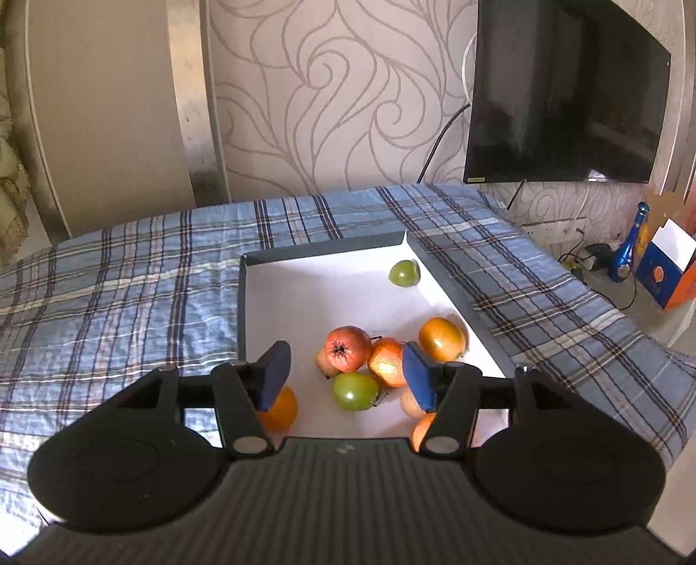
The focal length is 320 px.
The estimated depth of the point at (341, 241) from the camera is 32.4 cm.
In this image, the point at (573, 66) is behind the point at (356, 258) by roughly 14.6 cm.
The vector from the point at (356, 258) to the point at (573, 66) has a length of 67.5 cm.
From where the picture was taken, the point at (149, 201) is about 48.0 cm away.
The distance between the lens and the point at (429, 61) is 51.1 cm.
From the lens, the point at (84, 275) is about 33.5 cm away.
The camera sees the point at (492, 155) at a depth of 57.2 cm.
